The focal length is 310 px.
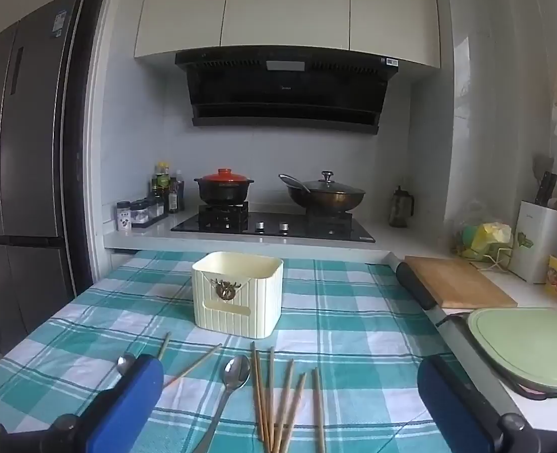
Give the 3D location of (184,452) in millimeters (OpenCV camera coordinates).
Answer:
(-118, 268, 286)

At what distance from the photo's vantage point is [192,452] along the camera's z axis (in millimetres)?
288

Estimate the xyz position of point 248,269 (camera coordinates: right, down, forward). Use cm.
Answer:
(-6.5, 9.2, 65.9)

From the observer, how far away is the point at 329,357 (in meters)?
0.506

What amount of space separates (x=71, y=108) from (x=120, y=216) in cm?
46.5

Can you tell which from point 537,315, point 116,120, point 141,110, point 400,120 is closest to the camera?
point 537,315

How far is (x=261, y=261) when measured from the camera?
2.144ft

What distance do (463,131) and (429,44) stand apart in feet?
1.337

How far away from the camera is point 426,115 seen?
47.56 inches

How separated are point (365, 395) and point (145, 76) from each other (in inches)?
57.43

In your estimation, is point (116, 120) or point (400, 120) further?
point (400, 120)

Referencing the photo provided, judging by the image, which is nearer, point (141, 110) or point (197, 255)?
point (197, 255)

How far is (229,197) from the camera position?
1.246m

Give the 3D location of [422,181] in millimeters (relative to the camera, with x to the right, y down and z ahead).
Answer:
(635, -216, 1269)

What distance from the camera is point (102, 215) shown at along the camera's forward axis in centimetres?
102.0

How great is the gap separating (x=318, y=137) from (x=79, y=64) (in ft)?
3.717

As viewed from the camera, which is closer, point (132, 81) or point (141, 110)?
point (132, 81)

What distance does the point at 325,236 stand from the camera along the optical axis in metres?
1.120

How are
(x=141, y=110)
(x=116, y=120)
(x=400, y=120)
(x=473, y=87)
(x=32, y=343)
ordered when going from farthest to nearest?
(x=400, y=120) > (x=141, y=110) > (x=116, y=120) > (x=473, y=87) > (x=32, y=343)

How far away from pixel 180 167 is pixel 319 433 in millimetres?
1461

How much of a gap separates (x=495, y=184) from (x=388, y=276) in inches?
22.26

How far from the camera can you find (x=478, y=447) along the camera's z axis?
0.053 metres

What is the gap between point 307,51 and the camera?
1062mm
